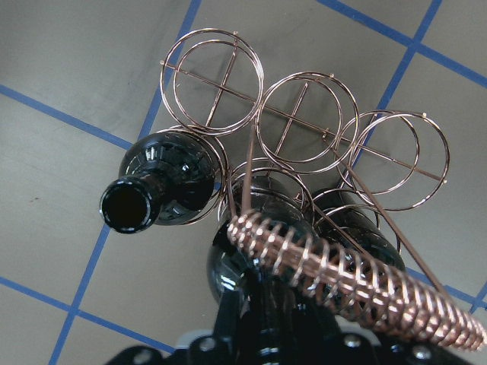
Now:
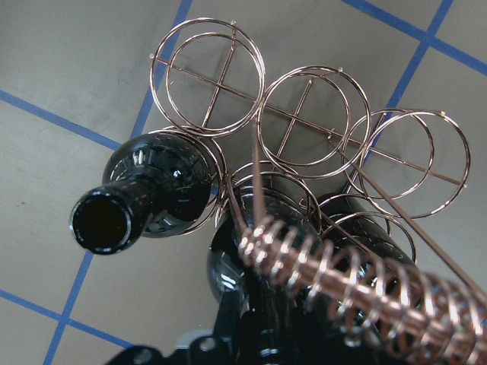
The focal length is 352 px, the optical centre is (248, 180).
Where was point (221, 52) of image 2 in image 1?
[223, 57]
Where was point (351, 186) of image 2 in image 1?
[344, 182]
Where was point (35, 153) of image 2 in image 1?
[49, 151]
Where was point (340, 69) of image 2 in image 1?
[331, 75]
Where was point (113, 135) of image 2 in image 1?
[123, 134]
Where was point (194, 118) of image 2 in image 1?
[199, 118]
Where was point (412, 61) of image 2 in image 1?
[399, 66]
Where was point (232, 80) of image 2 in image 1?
[234, 82]
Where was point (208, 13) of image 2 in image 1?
[213, 20]
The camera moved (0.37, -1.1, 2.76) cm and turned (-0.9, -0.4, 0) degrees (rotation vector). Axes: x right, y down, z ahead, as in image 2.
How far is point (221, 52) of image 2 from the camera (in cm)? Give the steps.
In image 1: (223, 57)
Lens distortion: small
Corrected for the turn = (223, 57) rotated by (0.9, 0.4, 0) degrees = (225, 51)
Parallax in x = 225 - 221 = 4 px, too small to triangulate
Estimated depth: about 36.3 cm
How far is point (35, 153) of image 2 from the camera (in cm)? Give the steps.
In image 1: (49, 151)
Lens distortion: small
Corrected for the turn = (49, 151) rotated by (0.9, 0.4, 0) degrees = (52, 146)
Parallax in x = 52 - 35 = 17 px
Pixels from centre = 52 - 248 = -196 px
Depth = (focal length * move right - pixels from centre * move ahead) / parallax = (352 * 0.37 - (-196) * 2.76) / 17 = (130.24 - (-540.96)) / 17 = 671.2 / 17 = 39.5 cm
